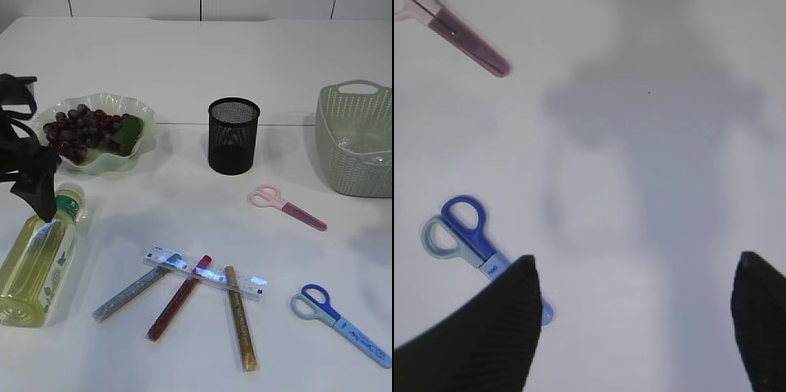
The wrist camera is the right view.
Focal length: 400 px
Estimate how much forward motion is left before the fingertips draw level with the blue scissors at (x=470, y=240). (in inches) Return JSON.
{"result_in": 6.6}
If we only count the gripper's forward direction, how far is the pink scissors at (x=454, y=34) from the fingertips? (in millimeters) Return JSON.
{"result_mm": 238}
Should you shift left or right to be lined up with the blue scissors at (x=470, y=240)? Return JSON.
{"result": "left"}
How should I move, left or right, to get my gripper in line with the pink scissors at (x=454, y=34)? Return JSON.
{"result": "left"}
